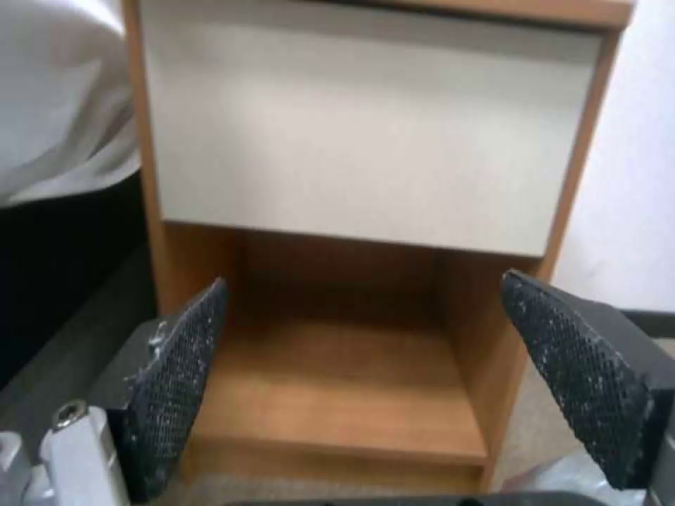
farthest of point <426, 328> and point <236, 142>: Point <426, 328>
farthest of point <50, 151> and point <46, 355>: Point <46, 355>
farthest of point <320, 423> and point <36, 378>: Point <320, 423>
